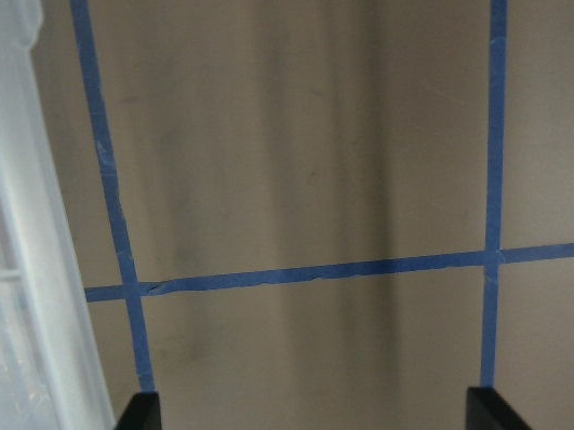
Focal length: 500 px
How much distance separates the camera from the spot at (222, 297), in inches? 12.9
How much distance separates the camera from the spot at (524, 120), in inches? 12.2
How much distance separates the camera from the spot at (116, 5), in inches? 10.8
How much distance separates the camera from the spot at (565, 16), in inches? 11.6
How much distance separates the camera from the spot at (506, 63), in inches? 11.8
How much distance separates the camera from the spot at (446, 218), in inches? 12.7
